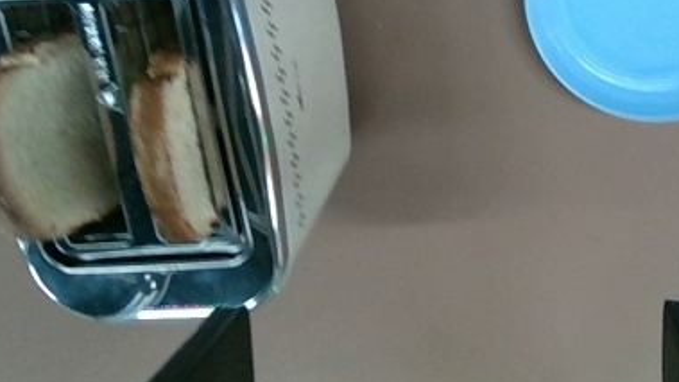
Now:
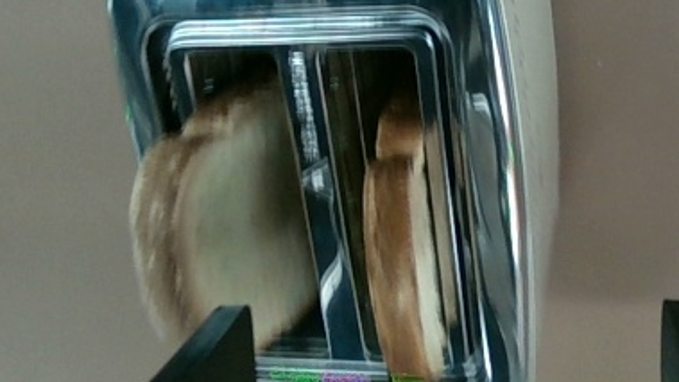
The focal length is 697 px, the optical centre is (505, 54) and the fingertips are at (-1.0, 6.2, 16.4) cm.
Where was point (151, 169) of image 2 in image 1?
out of view
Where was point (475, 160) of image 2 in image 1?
[225, 79]
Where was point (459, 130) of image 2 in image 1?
[212, 57]
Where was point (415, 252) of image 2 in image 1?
[170, 137]
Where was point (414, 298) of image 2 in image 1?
[170, 169]
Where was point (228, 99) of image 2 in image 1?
[37, 40]
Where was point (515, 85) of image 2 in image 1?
[252, 23]
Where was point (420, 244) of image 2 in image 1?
[176, 134]
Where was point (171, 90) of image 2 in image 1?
out of view
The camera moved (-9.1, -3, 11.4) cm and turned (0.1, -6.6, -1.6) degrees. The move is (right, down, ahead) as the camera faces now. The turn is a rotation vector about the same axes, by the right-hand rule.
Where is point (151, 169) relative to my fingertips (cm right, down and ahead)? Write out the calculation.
Match in image 1: out of view, so can't triangulate
Estimated depth ≈ 23.6 cm
Right of the camera = (x - centre x) · depth / focal length = (151 - 505) · 23.6 / 697 = -12.0 cm
Down from the camera = (y - centre y) · depth / focal length = (169 - 54) · 23.6 / 697 = 3.9 cm
Offset = (right, down, depth) - fingertips = (-12.0, 3.9, 23.6) - (-1.0, 6.2, 16.4) = (-11.0, -2.3, 7.2) cm
Between the fingers? no
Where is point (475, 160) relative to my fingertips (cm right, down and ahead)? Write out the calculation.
Match in image 1: (225, 79)
Lens distortion: small
Without the rotation = (225, 79) rotated by (-0.1, 6.6, 1.6) degrees = (314, 73)
Shift in x = 314 - 475 = -161 px
Pixels from centre = 314 - 505 = -191 px
Depth = (focal length · move right - pixels from centre · move ahead) / shift = (697 · (-9.1) - (-191) · 11.4) / (-161) = (-6342.7 - (-2177.4)) / (-161) = -4165.3 / (-161) = 25.9 cm
Right of the camera = (x - centre x) · depth / focal length = (475 - 505) · 25.9 / 697 = -1.1 cm
Down from the camera = (y - centre y) · depth / focal length = (160 - 54) · 25.9 / 697 = 3.9 cm
Offset = (right, down, depth) - fingertips = (-1.1, 3.9, 25.9) - (-1.0, 6.2, 16.4) = (-0.1, -2.3, 9.5) cm
Between the fingers? no
